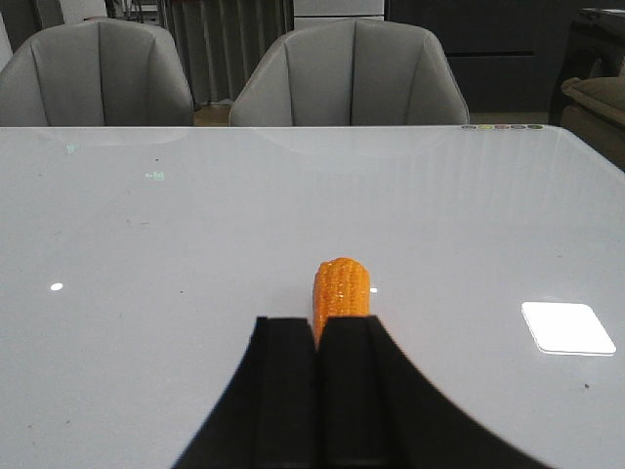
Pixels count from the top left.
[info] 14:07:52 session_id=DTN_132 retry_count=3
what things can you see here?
a table, grey chairs, a bumpy orange object, a white square, a dark gripper
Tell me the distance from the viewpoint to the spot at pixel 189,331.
39.1 centimeters
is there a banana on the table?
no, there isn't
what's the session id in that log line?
the session id is DTN_132.
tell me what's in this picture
a dark gripper reaches over a pale table towards a bumpy orange object, with a white square off to the right and grey chairs behind.
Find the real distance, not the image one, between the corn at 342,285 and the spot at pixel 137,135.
63.5 centimeters
